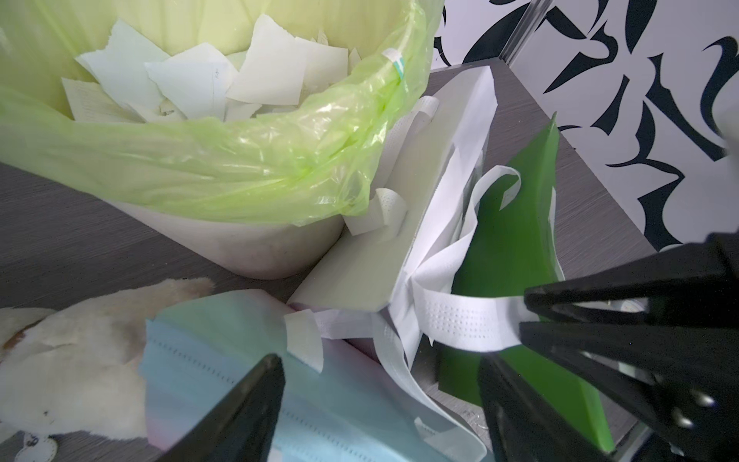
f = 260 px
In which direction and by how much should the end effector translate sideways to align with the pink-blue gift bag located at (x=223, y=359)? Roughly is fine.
7 cm left.
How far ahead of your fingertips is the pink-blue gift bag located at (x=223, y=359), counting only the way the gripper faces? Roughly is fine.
Approximately 2 cm.
